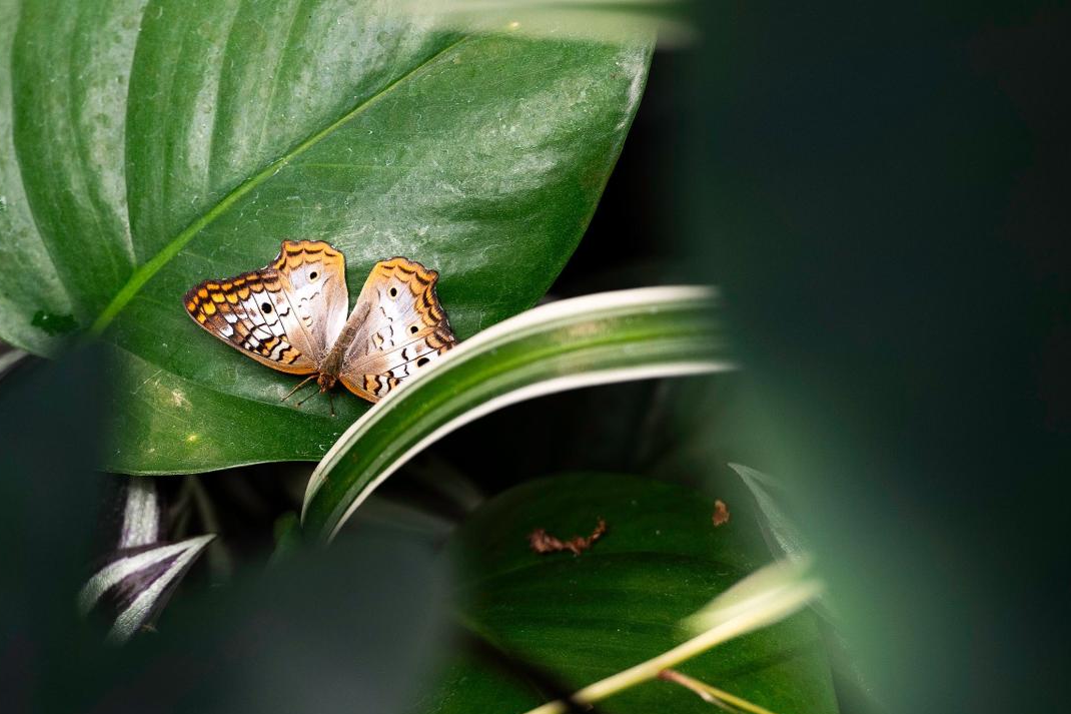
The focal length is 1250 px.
1. Which of the two, the butterfly at [322, 323] or the brown debris on leaf at [559, 545], is bigger when measured along its longest axis?
I think the butterfly.
